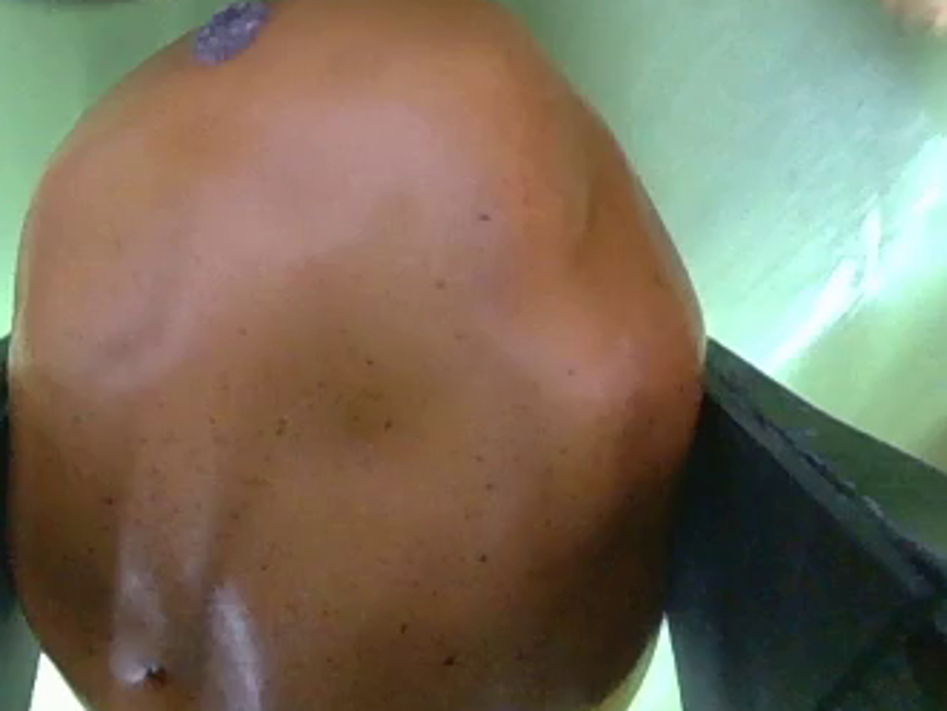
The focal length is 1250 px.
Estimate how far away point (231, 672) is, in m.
0.099
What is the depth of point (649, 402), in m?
0.104
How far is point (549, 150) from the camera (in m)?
0.102
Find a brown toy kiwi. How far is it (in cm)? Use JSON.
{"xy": [357, 345], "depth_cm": 9.6}
